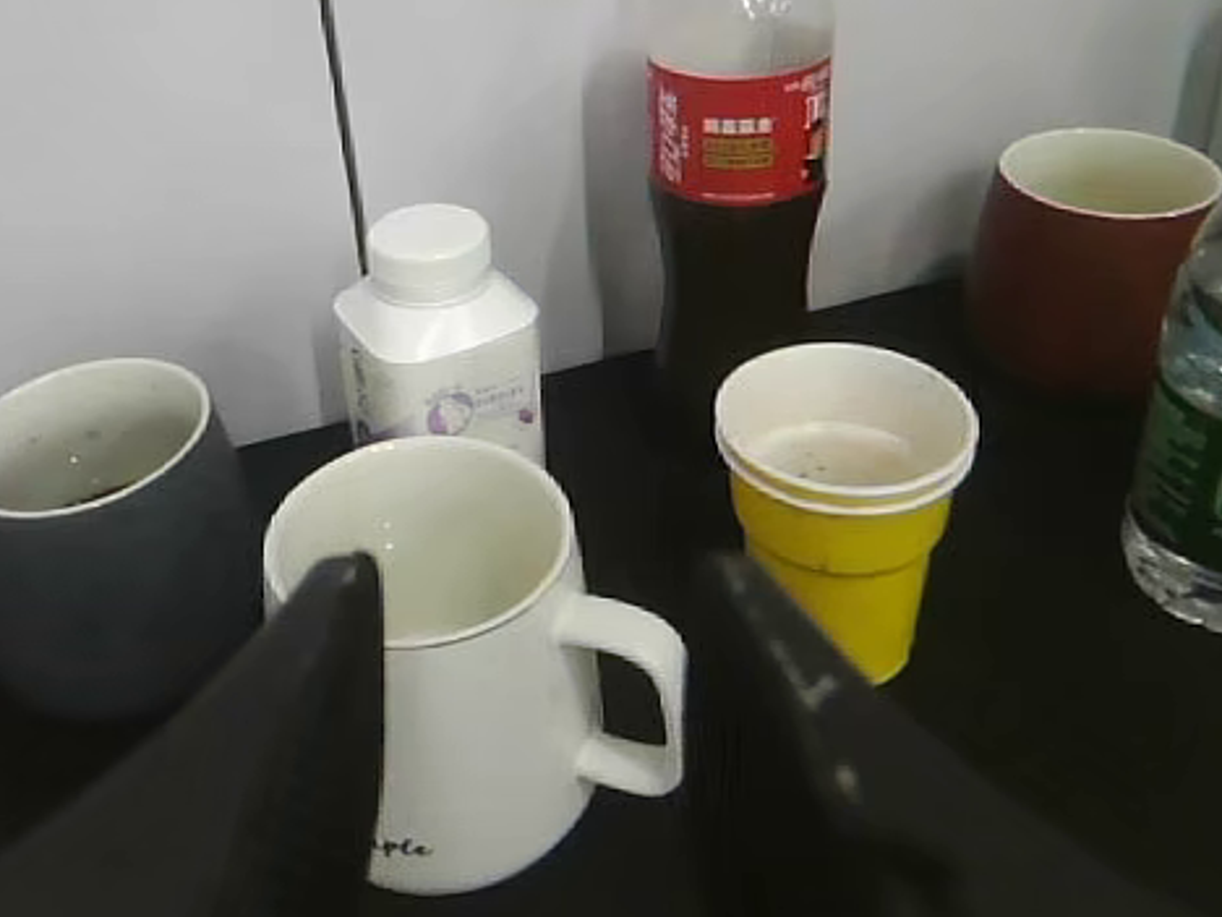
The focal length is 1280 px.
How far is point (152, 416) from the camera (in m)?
0.400
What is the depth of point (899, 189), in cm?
54.3
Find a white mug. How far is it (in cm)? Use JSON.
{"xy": [447, 677], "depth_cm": 29.3}
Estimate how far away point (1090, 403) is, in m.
0.472
